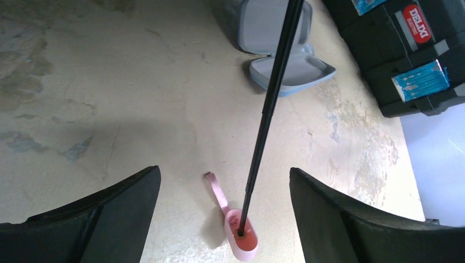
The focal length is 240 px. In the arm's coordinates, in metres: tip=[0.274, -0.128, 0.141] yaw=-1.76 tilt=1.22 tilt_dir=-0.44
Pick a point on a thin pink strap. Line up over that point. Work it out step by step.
Thin pink strap: pixel (210, 176)
Where the gripper would land: (158, 185)
Gap right in the image: about 0.059 m
Gap up in the image: about 0.013 m
Image right, in the arm's axes = (cos(yaw), sin(yaw)) = (cos(-1.76), sin(-1.76)) = (-0.188, -0.982)
Image up, in the arm's axes = (-sin(yaw), cos(yaw)) = (0.982, -0.188)
Move = gap right * image right + gap up * image up = 0.059 * (-0.188, -0.982) + 0.013 * (0.982, -0.188) = (0.002, -0.060) m
Goal = tip + move = (0.274, -0.128) + (0.002, -0.060) = (0.276, -0.188) m
Length of the move = sqrt(0.002^2 + (-0.060)^2) = 0.060 m
Already lined up (within 0.02 m)? 0.060 >= 0.02, so no
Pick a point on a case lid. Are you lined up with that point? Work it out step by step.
Case lid: pixel (262, 12)
Where the gripper would land: (158, 185)
Gap right in the image: about 0.110 m
Gap up in the image: about 0.253 m
Image right, in the arm's axes = (cos(yaw), sin(yaw)) = (cos(-1.76), sin(-1.76)) = (-0.188, -0.982)
Image up, in the arm's axes = (-sin(yaw), cos(yaw)) = (0.982, -0.188)
Move = gap right * image right + gap up * image up = 0.110 * (-0.188, -0.982) + 0.253 * (0.982, -0.188) = (0.228, -0.156) m
Goal = tip + move = (0.274, -0.128) + (0.228, -0.156) = (0.502, -0.284) m
Length of the move = sqrt(0.228^2 + (-0.156)^2) = 0.276 m
Lined up (within 0.02 m)? 0.276 >= 0.02, so no
